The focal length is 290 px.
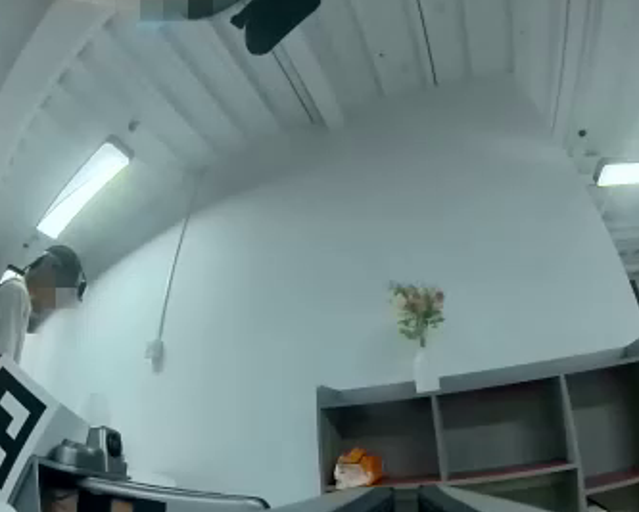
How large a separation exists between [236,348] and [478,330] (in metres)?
0.90

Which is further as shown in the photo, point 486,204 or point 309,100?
point 309,100

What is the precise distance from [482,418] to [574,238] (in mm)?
672

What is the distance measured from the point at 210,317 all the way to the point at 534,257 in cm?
130.1

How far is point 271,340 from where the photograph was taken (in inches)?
42.03

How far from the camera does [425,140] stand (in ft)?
4.23

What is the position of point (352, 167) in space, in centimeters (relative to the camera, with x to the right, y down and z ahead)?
(13.8, -40.9, 138.8)

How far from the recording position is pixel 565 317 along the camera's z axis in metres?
0.62

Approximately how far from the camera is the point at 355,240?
3.693 ft

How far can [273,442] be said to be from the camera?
2.792ft

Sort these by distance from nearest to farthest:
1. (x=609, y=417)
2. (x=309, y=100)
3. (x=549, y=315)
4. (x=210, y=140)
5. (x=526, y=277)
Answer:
(x=609, y=417) < (x=549, y=315) < (x=526, y=277) < (x=309, y=100) < (x=210, y=140)

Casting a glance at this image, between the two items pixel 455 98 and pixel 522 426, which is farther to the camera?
pixel 455 98

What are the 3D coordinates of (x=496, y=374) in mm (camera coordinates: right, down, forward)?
(466, 305, 629)

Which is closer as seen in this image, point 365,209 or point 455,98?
point 365,209

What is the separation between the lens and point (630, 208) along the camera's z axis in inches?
72.81

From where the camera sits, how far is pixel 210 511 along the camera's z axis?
113mm

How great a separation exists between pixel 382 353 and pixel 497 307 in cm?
38.2

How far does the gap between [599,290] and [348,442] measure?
2.968 ft

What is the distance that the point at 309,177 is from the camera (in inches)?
58.62

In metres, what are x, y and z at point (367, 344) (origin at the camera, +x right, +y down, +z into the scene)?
(0.142, 0.271, 0.872)

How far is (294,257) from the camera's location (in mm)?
1229

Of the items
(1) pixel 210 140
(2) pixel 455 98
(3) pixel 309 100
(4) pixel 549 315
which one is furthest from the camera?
(1) pixel 210 140

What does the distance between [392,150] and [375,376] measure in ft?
3.34
